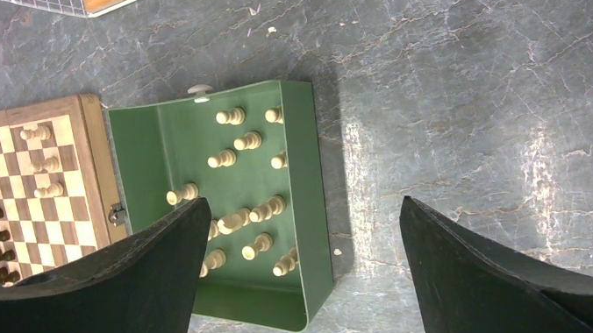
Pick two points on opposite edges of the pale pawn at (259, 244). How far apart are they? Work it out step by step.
Physical span ≈ 3.2 cm
Edge pixels: (243, 254), (271, 237)
Apparent span = √((271 - 243)² + (254 - 237)²) = 33 px
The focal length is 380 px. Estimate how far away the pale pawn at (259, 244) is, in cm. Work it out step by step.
Distance from the camera = focal length × physical span / apparent span = 380 × 3.2 / 33 = 36.8 cm
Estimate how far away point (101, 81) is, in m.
0.428
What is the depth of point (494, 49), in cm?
26.0
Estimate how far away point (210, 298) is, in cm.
36.7
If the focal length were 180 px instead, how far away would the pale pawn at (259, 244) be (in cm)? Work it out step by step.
Distance from the camera = focal length × physical span / apparent span = 180 × 3.2 / 33 = 17.5 cm
